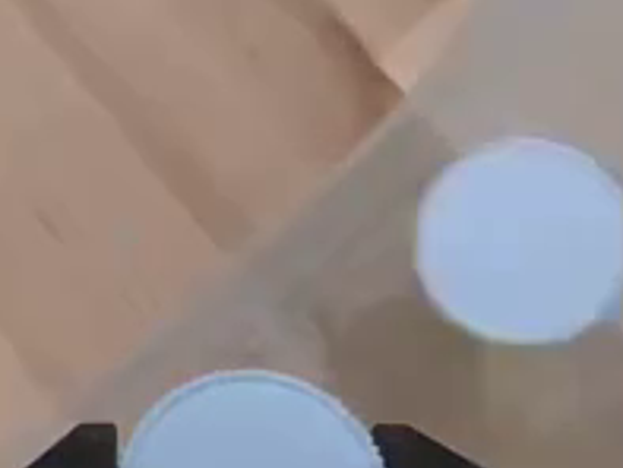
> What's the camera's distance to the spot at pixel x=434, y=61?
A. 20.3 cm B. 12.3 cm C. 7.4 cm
A
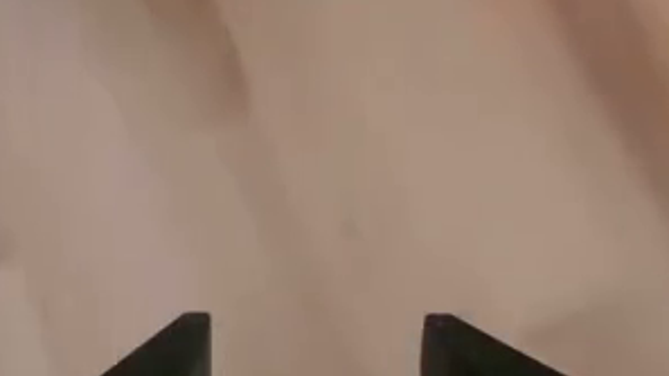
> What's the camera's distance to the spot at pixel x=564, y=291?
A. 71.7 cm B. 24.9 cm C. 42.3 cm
B
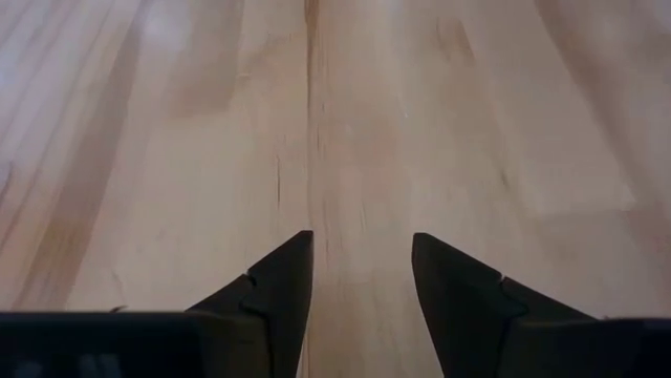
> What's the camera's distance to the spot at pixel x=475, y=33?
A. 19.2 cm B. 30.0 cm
A
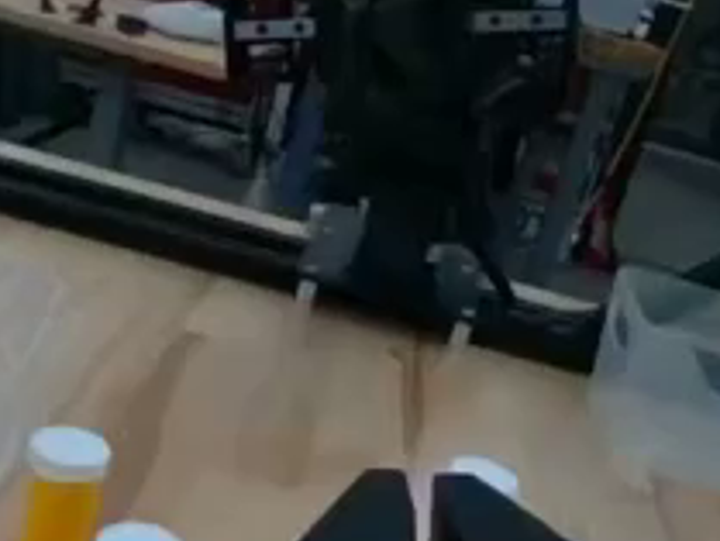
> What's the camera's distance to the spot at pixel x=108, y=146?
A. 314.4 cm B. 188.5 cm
A
